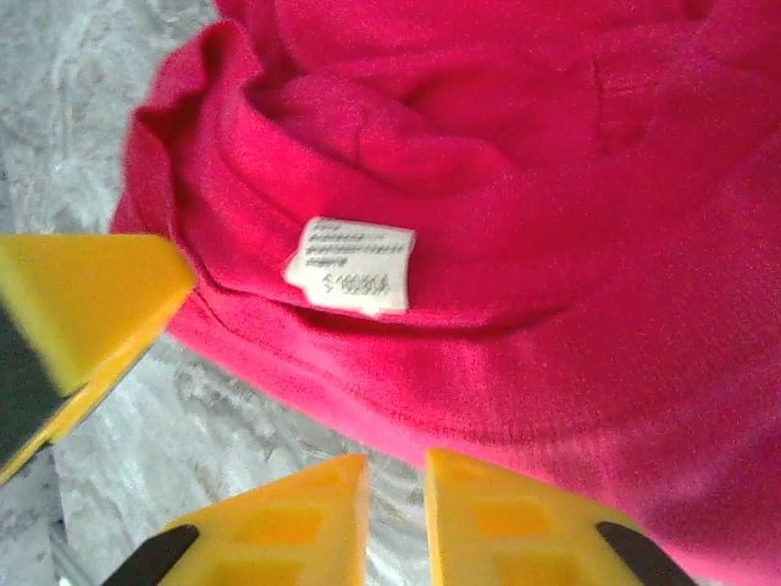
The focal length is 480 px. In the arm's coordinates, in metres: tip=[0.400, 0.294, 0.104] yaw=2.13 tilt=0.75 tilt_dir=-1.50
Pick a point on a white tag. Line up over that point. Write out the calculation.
White tag: at (348, 265)
Where the gripper would land: (449, 441)
Offset right in the picture ≈ -0.018 m
Offset up in the picture ≈ 0.039 m
Picture right, in the arm's axes = (cos(yaw), sin(yaw)) = (cos(2.13), sin(2.13)) = (-0.531, 0.848)
Picture up, in the arm's axes = (-sin(yaw), cos(yaw)) = (-0.848, -0.531)
Move = offset right * picture right + offset up * picture up = -0.018 * (-0.531, 0.848) + 0.039 * (-0.848, -0.531) = (-0.024, -0.036) m
New position = tip + move = (0.400, 0.294) + (-0.024, -0.036) = (0.376, 0.258) m
Length of the move = sqrt((-0.024)^2 + (-0.036)^2) = 0.043 m
Lined up before moving (within 0.02 m)? 0.043 >= 0.02, so no
